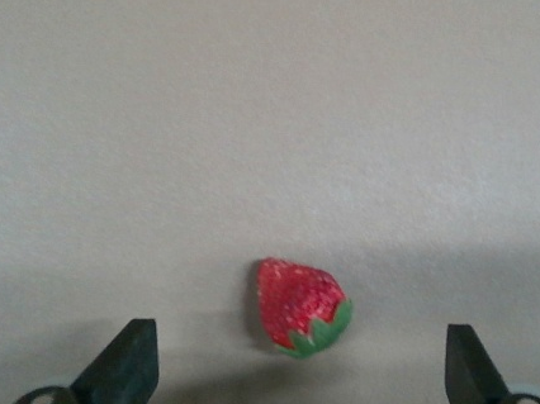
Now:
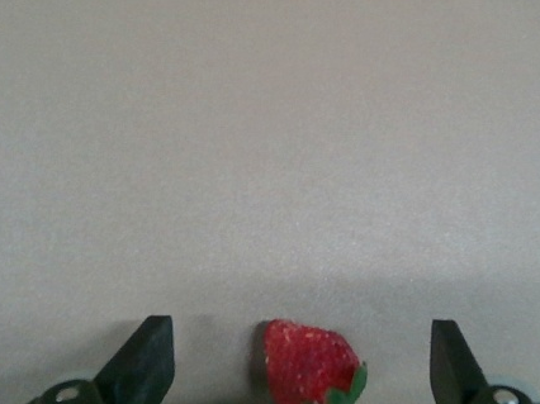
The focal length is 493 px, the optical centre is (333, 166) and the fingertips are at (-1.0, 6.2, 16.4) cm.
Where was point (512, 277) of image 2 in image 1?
[503, 229]
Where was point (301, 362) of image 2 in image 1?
[289, 295]
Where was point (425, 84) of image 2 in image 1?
[424, 38]
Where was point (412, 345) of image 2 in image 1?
[400, 287]
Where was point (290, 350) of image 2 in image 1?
[280, 284]
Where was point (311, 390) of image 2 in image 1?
[297, 320]
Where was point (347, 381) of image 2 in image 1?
[331, 313]
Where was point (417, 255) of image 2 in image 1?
[409, 204]
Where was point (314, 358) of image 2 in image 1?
[301, 292]
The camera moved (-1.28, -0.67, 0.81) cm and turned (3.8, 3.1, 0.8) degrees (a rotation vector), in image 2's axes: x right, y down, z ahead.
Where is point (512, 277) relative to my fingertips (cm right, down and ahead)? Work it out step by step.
Same point in image 1: (503, 229)
Lens distortion: small
Corrected for the turn = (503, 229) rotated by (-3.8, -3.1, -0.8) degrees = (476, 259)
Parallax in x = 476 − 512 = -36 px
Pixels from centre = 476 − 333 = 143 px
Depth = (focal length × move right − pixels from centre × move ahead) / parallax = (493 × (-1.28) − 143 × 0.81) / (-36) = (-631.04 − 115.83) / (-36) = -746.87 / (-36) = 20.7 cm
Right of the camera = (x − centre x) × depth / focal length = (512 − 333) × 20.7 / 493 = 7.5 cm
Down from the camera = (y − centre y) × depth / focal length = (277 − 166) × 20.7 / 493 = 4.7 cm
From the fingertips = (right, down, depth) − fingertips = (7.5, 4.7, 20.7) − (-1.0, 6.2, 16.4) = (8.5, -1.5, 4.3) cm
Would the fingertips close on that exact spot? no
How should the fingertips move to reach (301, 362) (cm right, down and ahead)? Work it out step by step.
Same point in image 1: (289, 295)
Lens distortion: small
Corrected for the turn = (289, 295) rotated by (-3.8, -3.1, -0.8) degrees = (263, 332)
Parallax in x = 263 − 301 = -38 px
Pixels from centre = 263 − 333 = -70 px
Depth = (focal length × move right − pixels from centre × move ahead) / parallax = (493 × (-1.28) − (-70) × 0.81) / (-38) = (-631.04 − (-56.7)) / (-38) = -574.34 / (-38) = 15.1 cm
Right of the camera = (x − centre x) × depth / focal length = (301 − 333) × 15.1 / 493 = -1.0 cm
Down from the camera = (y − centre y) × depth / focal length = (362 − 166) × 15.1 / 493 = 6.0 cm
From the fingertips = (right, down, depth) − fingertips = (-1.0, 6.0, 15.1) − (-1.0, 6.2, 16.4) = (0.0, -0.2, -1.3) cm
Would the fingertips close on that exact spot? yes
